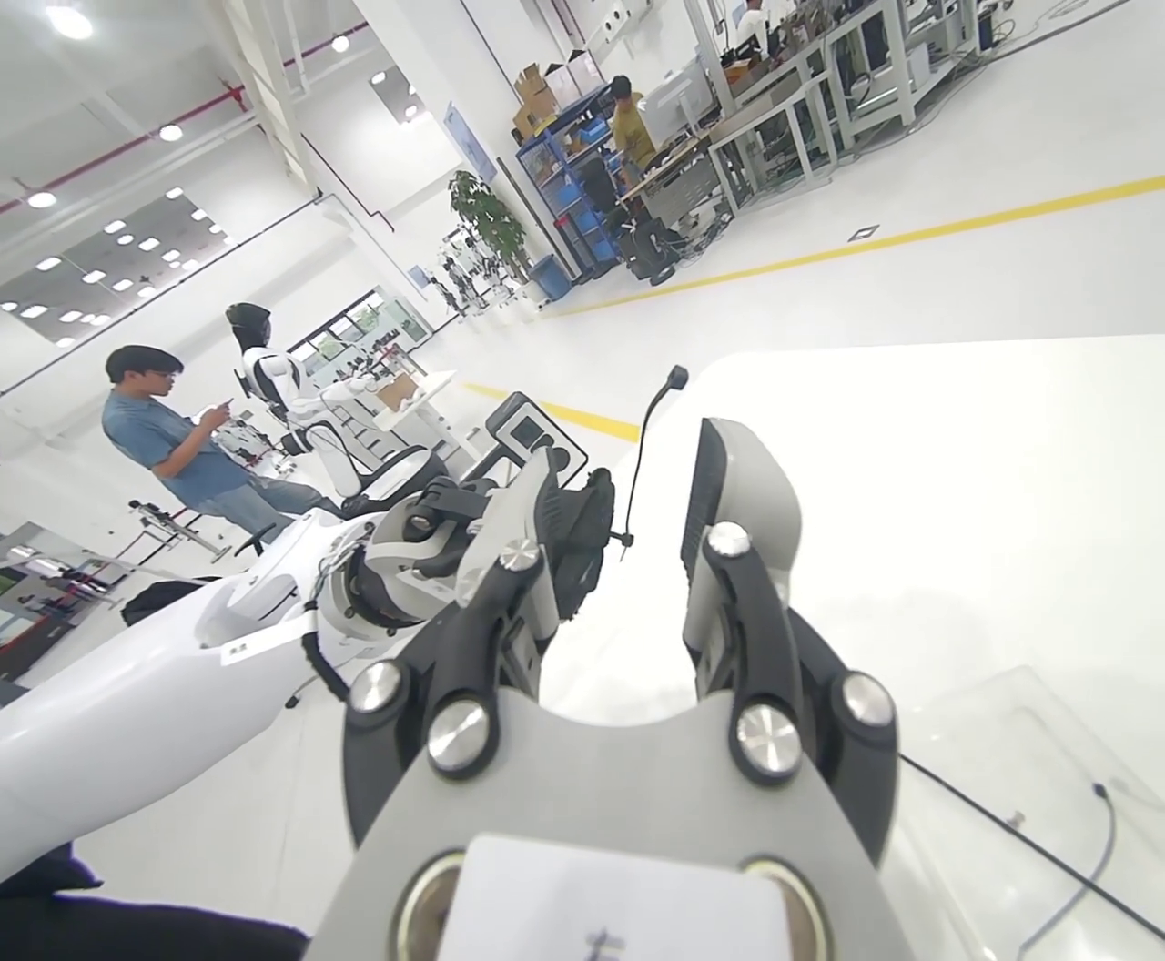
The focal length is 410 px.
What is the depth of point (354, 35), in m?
5.15
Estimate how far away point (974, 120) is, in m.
2.45
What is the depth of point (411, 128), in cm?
569.5
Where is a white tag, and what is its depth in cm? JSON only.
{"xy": [528, 899], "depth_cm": 4.3}
